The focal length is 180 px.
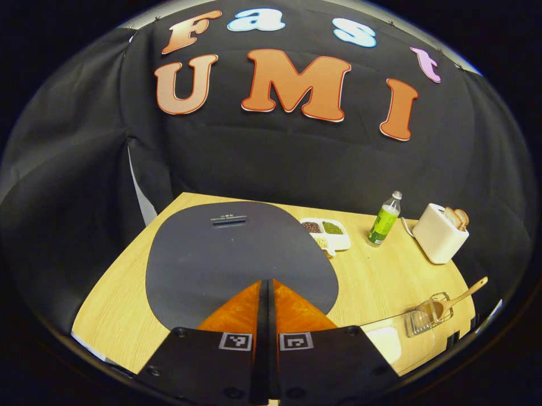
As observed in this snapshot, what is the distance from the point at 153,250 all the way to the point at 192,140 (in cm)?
65.0

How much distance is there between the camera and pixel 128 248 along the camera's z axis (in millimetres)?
398

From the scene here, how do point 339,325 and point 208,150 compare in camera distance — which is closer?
point 339,325

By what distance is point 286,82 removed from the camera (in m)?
0.488

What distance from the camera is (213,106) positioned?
1.873 ft

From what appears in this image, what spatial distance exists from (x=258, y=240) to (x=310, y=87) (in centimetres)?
59.3

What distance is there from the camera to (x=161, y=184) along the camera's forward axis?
2.957 feet

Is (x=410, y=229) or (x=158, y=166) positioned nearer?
(x=410, y=229)

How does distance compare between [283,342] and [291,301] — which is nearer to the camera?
[283,342]

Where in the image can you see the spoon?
[458, 296]

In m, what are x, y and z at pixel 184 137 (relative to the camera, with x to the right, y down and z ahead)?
(-0.371, -0.328, 0.676)

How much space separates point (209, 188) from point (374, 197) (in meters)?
0.749

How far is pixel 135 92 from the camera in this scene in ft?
1.723

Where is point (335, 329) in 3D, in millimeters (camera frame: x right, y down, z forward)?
(33, 71, 64)

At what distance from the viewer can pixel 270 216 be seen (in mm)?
263

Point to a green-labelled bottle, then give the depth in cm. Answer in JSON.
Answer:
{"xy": [384, 220], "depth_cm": 46.1}

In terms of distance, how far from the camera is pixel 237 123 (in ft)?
1.980

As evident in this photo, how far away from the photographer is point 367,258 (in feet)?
1.495

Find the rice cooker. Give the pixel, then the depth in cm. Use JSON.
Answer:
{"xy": [235, 248], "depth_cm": 20.1}

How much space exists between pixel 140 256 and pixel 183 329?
0.461m
